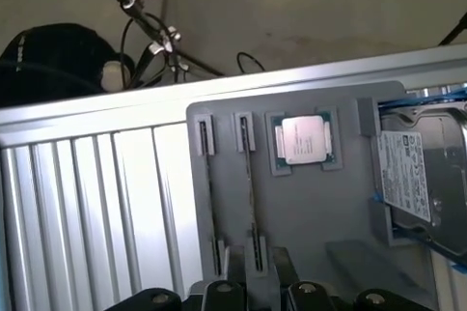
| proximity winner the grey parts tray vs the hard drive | the hard drive |
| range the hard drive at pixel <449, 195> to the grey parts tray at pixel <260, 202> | 16.2 centimeters |
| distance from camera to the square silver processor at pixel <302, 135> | 34.2 centimeters |
